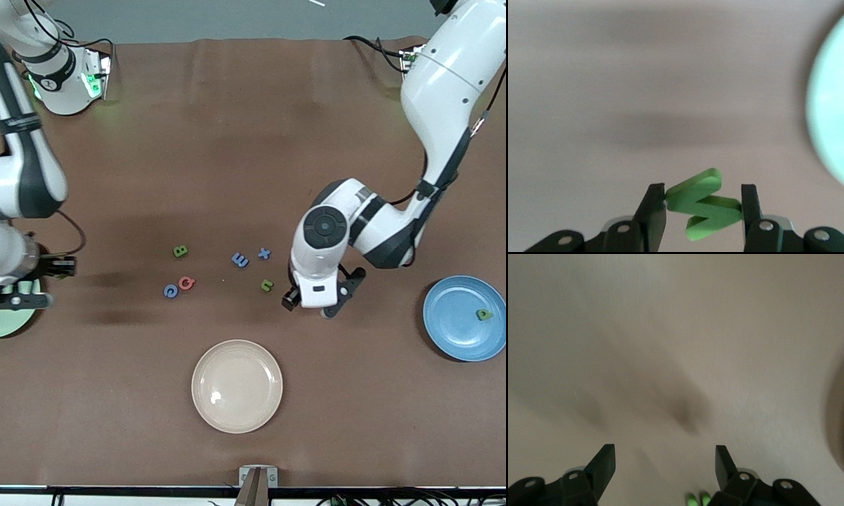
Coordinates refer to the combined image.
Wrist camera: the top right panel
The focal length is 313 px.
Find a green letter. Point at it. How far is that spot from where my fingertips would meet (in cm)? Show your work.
Where the fingertips would meet: pixel (702, 200), depth: about 16.4 cm
Green letter: pixel (705, 210), depth: about 15.0 cm
Ahead = object depth - fingertip depth = 15.0 - 16.4 = -1.4 cm
Right of the fingertips: about 0.3 cm
Down from the fingertips: about 0.0 cm
Total distance = sqrt(ahead^2 + right^2 + down^2) = sqrt((-1.4)^2 + 0.3^2 + 0.0^2) = 1.4 cm
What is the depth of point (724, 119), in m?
0.272
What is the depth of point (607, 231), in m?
0.114
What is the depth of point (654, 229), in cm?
13.2
